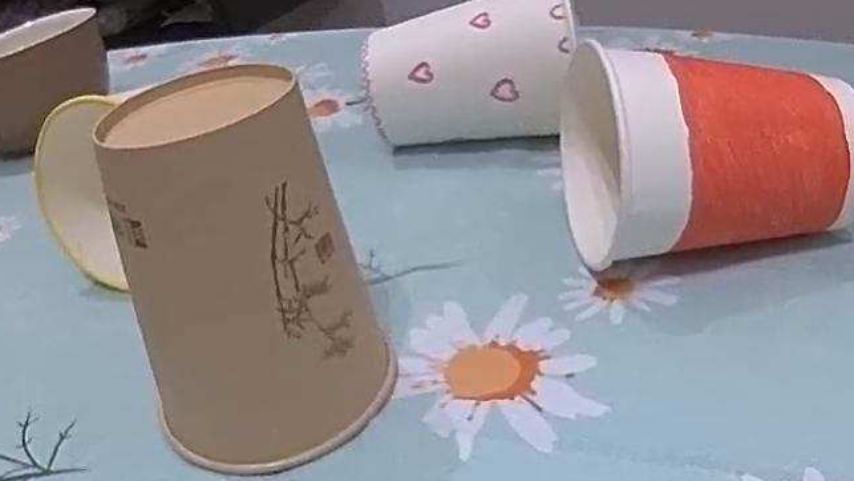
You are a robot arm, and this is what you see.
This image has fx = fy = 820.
Q: If someone who confuses left with right were asked to point at the object on the left here, which would they point at, the brown cup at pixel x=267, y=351 or the tan mug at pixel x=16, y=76?
A: the brown cup
Q: Would a person facing the camera see the tan mug to the right of the brown cup?
A: yes
Q: Cutting away the image from the bottom up, is the tan mug gone before the brown cup?
A: no
Q: Which is nearer to bumping into the bottom border of the picture: the tan mug or the brown cup?
A: the brown cup
